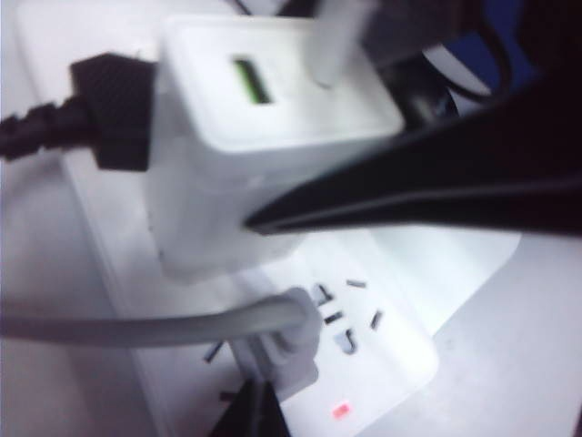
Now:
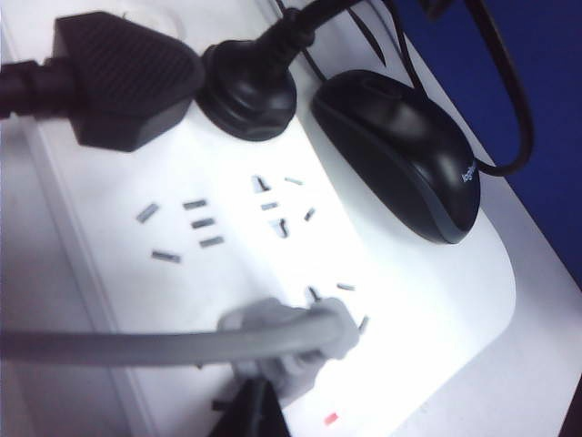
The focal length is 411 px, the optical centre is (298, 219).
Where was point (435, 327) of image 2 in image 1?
[442, 273]
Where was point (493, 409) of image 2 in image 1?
[529, 344]
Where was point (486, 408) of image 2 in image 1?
[521, 344]
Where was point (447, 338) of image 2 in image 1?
[457, 281]
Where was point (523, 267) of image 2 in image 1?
hidden
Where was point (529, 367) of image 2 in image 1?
[563, 297]
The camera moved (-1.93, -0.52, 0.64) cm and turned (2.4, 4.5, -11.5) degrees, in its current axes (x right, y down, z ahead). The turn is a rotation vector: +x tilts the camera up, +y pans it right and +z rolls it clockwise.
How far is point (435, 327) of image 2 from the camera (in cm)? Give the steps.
Match in image 1: (442, 273)
Lens distortion: small
Without the rotation = (442, 273) rotated by (-2.4, -4.5, 11.5) degrees = (393, 313)
Shift in x = 393 - 435 = -42 px
Pixels from centre = 393 - 298 = 95 px
Depth = (focal length * move right - pixels from centre * move ahead) / shift = (411 * (-1.93) - 95 * 0.64) / (-42) = (-793.23 - 60.8) / (-42) = -854.03 / (-42) = 20.3 cm
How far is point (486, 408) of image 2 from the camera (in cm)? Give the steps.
Match in image 1: (521, 344)
Lens distortion: small
Without the rotation = (521, 344) rotated by (-2.4, -4.5, 11.5) degrees = (454, 396)
Shift in x = 454 - 486 = -32 px
Pixels from centre = 454 - 298 = 156 px
Depth = (focal length * move right - pixels from centre * move ahead) / shift = (411 * (-1.93) - 156 * 0.64) / (-32) = (-793.23 - 99.84) / (-32) = -893.07 / (-32) = 27.9 cm
